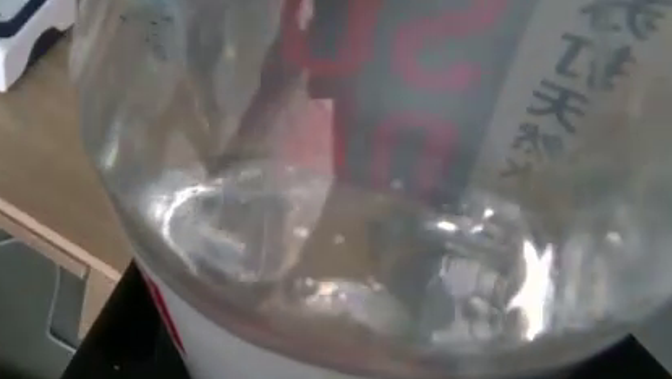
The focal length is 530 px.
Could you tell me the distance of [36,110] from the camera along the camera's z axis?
1.497 ft

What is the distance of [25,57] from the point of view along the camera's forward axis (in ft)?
1.452

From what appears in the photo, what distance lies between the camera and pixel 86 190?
0.450 m

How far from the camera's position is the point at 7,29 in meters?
0.412

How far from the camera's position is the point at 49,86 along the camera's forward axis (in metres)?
0.470

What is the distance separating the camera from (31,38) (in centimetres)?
43.8

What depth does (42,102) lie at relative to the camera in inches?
18.15

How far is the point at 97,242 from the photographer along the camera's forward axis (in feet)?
1.433

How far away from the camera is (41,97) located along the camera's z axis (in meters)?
0.462
